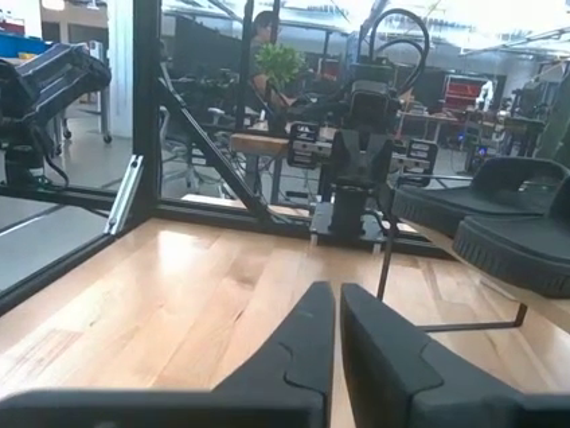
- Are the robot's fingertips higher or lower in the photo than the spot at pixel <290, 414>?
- higher
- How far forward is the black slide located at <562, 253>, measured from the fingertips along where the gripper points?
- 14.5cm
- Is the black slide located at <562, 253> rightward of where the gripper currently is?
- yes
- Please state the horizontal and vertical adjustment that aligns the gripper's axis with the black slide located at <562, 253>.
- right 14.9cm, then down 4.2cm
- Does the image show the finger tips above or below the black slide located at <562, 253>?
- below
